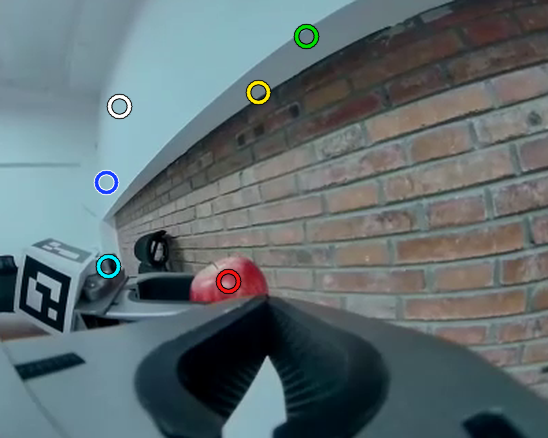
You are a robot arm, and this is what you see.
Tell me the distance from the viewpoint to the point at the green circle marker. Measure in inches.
10.5 inches

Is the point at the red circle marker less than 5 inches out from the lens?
nope

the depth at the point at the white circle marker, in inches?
42.3 inches

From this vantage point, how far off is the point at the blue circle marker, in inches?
59.6 inches

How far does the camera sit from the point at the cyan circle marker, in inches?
7.3 inches

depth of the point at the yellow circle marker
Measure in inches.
16.8 inches

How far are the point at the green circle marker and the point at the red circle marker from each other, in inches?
15.0 inches

